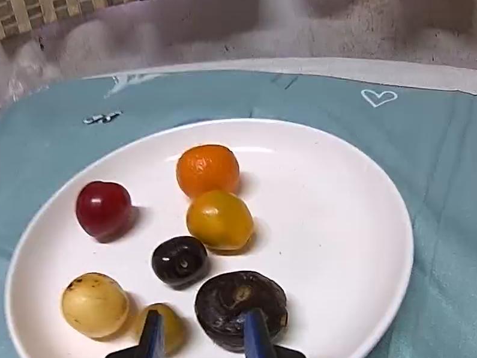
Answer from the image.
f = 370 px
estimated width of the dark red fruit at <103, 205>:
4.1 cm.
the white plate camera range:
23.3 cm.
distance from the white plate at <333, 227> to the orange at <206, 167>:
9.6 cm.
